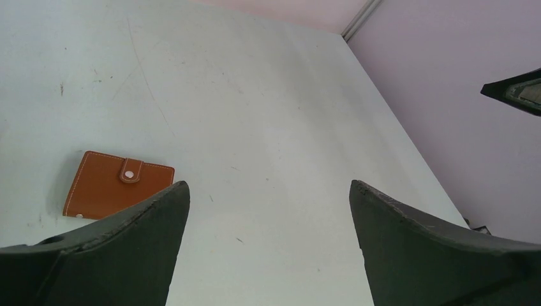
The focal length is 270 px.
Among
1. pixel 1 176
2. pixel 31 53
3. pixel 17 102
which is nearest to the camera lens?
pixel 1 176

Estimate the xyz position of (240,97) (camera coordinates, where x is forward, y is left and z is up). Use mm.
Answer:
(523, 59, 107)

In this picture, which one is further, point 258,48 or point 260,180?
point 258,48

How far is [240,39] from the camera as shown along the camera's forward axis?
2.037 ft

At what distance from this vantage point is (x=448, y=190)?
78.3cm

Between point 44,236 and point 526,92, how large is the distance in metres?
0.552

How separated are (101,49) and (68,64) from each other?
6.0 centimetres

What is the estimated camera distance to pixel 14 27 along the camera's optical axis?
37.8cm

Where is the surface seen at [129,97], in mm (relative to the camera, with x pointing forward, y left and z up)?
(407, 212, 84)

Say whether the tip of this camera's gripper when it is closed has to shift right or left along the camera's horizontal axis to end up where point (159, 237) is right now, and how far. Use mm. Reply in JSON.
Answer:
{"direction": "left", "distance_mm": 43}

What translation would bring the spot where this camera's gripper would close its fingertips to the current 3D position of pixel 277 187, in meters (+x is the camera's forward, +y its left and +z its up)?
(0.307, -0.011, -0.038)

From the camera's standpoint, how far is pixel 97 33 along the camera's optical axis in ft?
1.439

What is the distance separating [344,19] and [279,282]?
84.9 centimetres

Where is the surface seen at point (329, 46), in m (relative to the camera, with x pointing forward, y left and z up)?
(0.824, -0.174, 0.324)

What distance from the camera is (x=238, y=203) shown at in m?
0.406

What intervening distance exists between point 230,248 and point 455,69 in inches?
29.37

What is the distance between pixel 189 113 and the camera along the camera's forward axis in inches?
17.55

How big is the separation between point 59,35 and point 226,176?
1.067 ft

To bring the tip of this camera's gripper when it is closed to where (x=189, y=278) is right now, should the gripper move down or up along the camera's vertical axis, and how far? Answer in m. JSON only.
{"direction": "down", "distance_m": 0.131}

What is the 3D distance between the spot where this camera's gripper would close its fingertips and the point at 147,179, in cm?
24.1

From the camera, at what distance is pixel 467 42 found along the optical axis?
2.291 ft

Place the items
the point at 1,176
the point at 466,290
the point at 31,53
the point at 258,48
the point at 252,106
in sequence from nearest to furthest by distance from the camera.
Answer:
1. the point at 466,290
2. the point at 1,176
3. the point at 31,53
4. the point at 252,106
5. the point at 258,48

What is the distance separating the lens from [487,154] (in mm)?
697

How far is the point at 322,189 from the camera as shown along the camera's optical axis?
503mm

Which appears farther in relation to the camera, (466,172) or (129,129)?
(466,172)

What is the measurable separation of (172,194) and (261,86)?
47.4 centimetres

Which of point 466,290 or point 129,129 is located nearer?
point 466,290
